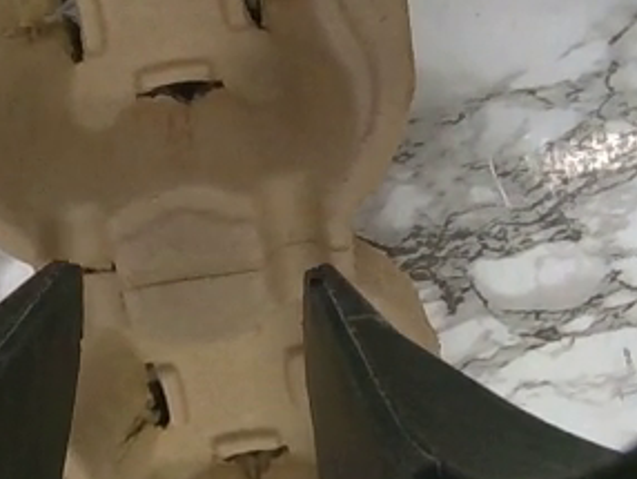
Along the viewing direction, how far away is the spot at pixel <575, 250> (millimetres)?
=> Approximately 270 millimetres
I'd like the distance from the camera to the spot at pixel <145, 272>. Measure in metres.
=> Approximately 0.192 metres
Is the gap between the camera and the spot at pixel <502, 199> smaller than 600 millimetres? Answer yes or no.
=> Yes
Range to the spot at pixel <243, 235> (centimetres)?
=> Approximately 19.1 centimetres
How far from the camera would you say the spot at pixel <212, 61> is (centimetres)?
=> Approximately 21.2 centimetres
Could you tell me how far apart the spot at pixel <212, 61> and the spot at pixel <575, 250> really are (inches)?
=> Approximately 5.0 inches
